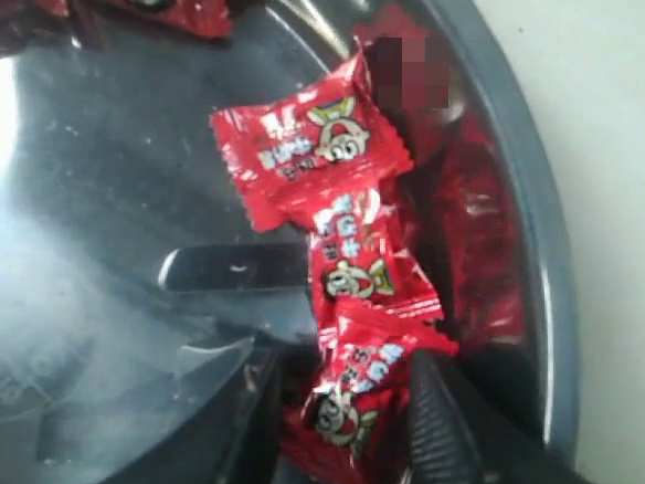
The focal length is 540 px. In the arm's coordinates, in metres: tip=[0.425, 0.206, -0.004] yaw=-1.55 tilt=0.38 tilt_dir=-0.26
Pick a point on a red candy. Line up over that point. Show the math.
Red candy: at (345, 437)
Where the gripper would land: (349, 385)
Error right in the image ≈ -0.002 m
Error up in the image ≈ -0.008 m
Image right, in the arm's axes = (cos(yaw), sin(yaw)) = (cos(-1.55), sin(-1.55)) = (0.021, -1.000)
Image up, in the arm's axes = (-sin(yaw), cos(yaw)) = (1.000, 0.021)
Move = error right * image right + error up * image up = -0.002 * (0.021, -1.000) + (-0.008) * (1.000, 0.021) = (-0.008, 0.002) m
Goal = tip + move = (0.425, 0.206) + (-0.008, 0.002) = (0.417, 0.208) m
Length of the move = sqrt((-0.008)^2 + 0.002^2) = 0.008 m
Lined up to begin with (within 0.02 m)? 0.008 < 0.02, so yes
